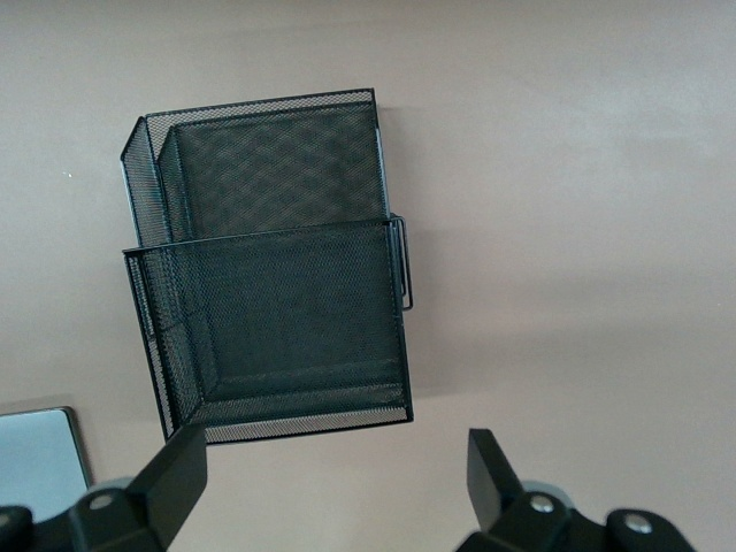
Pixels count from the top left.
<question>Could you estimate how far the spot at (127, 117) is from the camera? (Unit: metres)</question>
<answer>Approximately 0.526 metres.</answer>
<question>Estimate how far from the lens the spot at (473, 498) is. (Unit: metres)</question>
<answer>Approximately 0.140 metres.</answer>
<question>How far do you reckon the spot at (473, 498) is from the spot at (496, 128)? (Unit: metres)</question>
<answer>Approximately 0.477 metres.</answer>
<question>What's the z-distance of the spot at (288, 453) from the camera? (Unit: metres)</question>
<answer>Approximately 0.601 metres.</answer>
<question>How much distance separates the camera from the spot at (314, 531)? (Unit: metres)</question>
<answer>Approximately 0.622 metres.</answer>
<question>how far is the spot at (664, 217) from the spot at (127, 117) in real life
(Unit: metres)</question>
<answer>Approximately 0.666 metres.</answer>
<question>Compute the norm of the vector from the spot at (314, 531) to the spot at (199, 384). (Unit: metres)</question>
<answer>Approximately 0.283 metres.</answer>
